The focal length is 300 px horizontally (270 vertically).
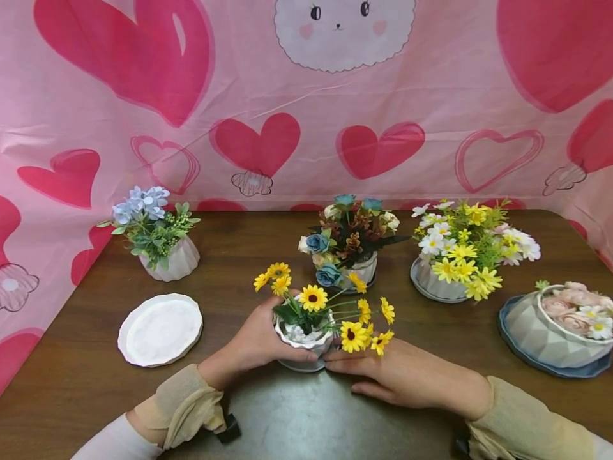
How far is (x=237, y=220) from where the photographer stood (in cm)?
69.4

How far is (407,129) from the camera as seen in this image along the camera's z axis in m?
0.524

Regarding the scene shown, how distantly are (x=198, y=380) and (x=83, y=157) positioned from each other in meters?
0.484

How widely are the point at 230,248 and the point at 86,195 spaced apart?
30.9cm

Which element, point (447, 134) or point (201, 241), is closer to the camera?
point (447, 134)

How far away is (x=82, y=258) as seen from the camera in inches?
22.51

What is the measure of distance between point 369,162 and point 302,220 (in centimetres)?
21.1

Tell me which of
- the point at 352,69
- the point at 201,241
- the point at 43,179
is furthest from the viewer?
the point at 201,241

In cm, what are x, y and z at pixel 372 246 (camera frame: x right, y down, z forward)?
(10.4, 2.9, 48.0)

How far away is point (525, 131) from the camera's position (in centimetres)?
53.2

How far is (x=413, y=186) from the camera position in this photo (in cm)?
62.6

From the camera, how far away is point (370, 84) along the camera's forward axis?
17.66 inches

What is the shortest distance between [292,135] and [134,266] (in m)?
0.436

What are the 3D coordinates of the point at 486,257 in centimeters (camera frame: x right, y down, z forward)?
(24.4, 4.2, 41.9)

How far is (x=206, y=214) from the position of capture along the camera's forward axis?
0.710 meters

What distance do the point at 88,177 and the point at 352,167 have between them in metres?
0.517

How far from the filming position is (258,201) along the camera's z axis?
67.2 cm

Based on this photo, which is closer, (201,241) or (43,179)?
(43,179)

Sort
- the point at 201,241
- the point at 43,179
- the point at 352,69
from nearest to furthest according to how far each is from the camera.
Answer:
the point at 352,69 → the point at 43,179 → the point at 201,241

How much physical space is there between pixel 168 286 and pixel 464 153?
61.8 cm

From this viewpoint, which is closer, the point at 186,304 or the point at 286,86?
the point at 286,86

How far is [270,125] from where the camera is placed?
19.61 inches

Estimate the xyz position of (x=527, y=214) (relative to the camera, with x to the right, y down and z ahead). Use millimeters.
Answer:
(476, -37, 673)
